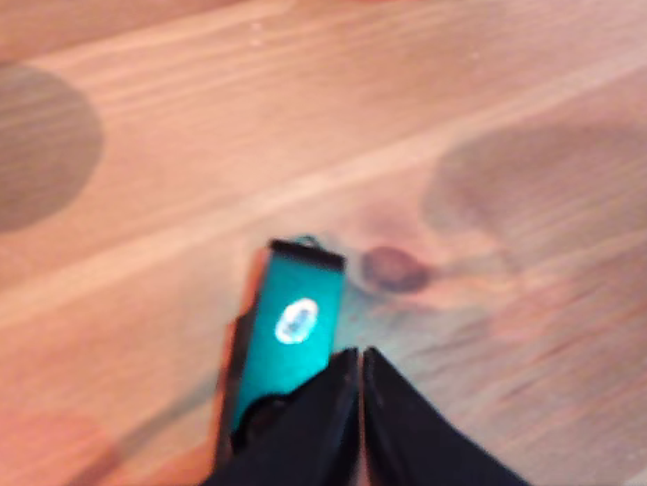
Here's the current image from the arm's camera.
The depth of the USB stick at (290, 329) is 129 mm.
The depth of the bench at (607, 169) is 172 mm.
Seen from the camera, the point at (500, 343) lies at a depth of 152 mm.
The camera's distance to the point at (281, 371) comes out to 126 mm.
The point at (70, 181) is at a depth of 142 mm.
